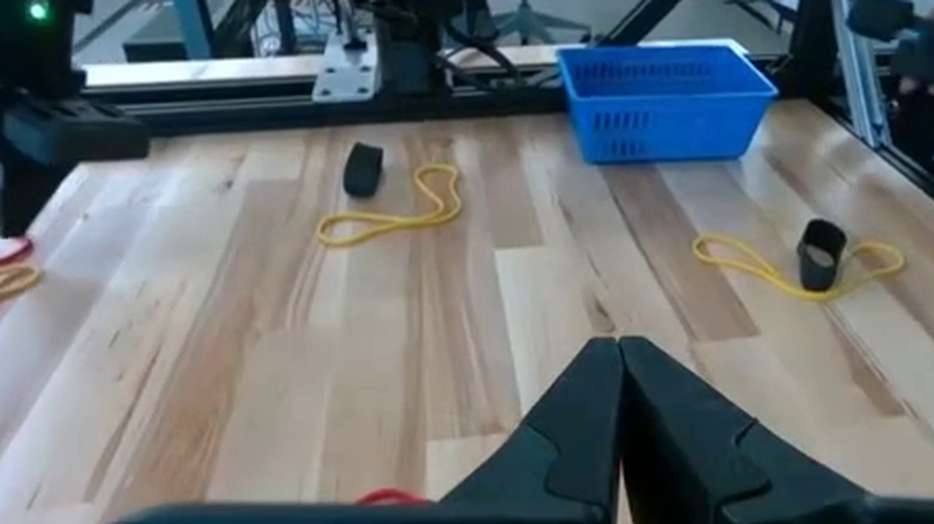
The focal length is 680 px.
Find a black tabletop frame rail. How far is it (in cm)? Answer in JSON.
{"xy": [186, 109], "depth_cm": 54.0}
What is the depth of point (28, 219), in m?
0.39
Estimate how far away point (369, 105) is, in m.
0.56
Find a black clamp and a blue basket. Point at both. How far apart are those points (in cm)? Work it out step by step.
Black clamp: pixel (822, 244), depth ~ 40.6 cm
Blue basket: pixel (670, 100), depth ~ 47.9 cm
Difference across the image ~ 13.0 cm
Depth difference = 47.9 - 40.6 = 7.3 cm
Distance = sqrt(difference across the image**2 + depth difference**2) = sqrt(13.0**2 + 7.3**2) = 14.9 cm
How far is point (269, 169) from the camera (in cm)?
49.7
